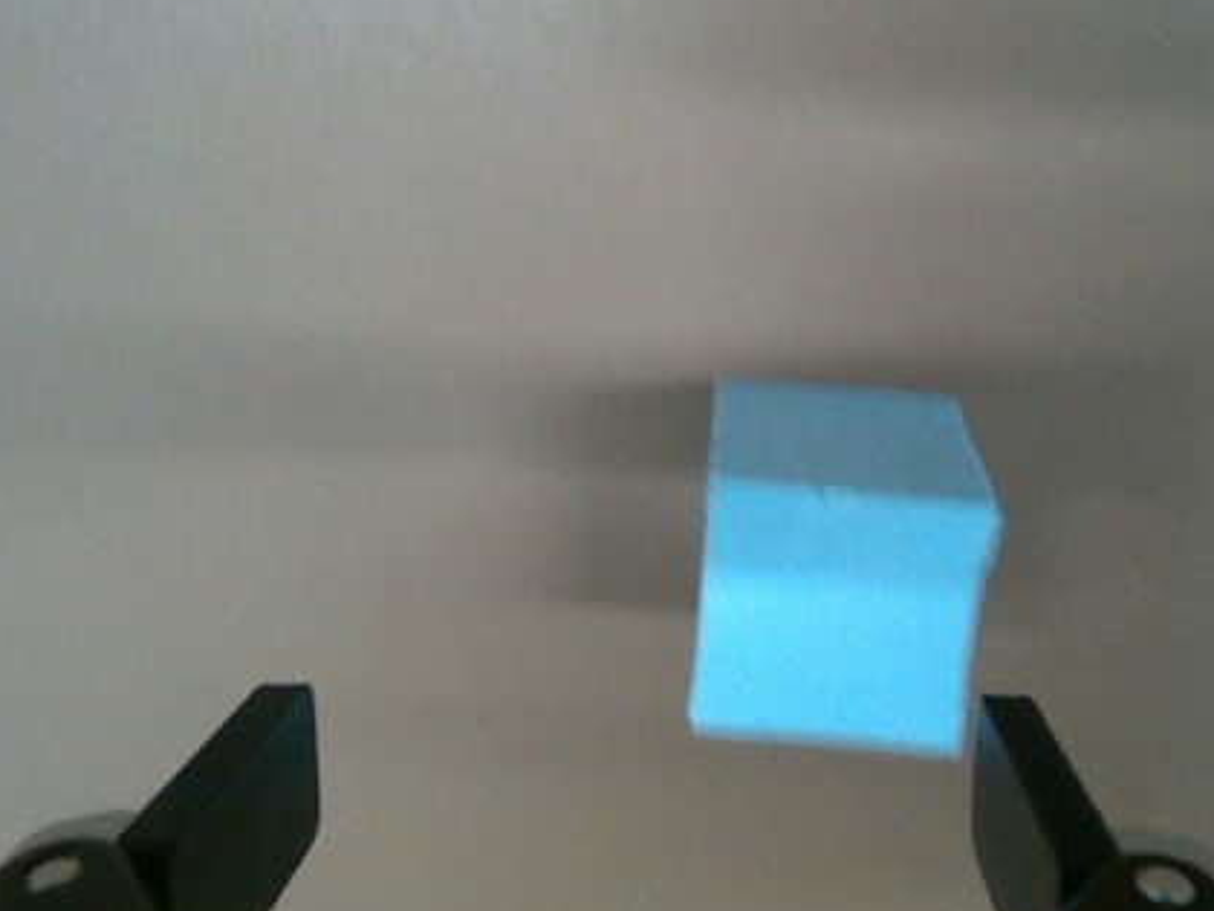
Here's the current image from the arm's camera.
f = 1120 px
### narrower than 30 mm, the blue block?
Nope.

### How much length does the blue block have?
81 mm.

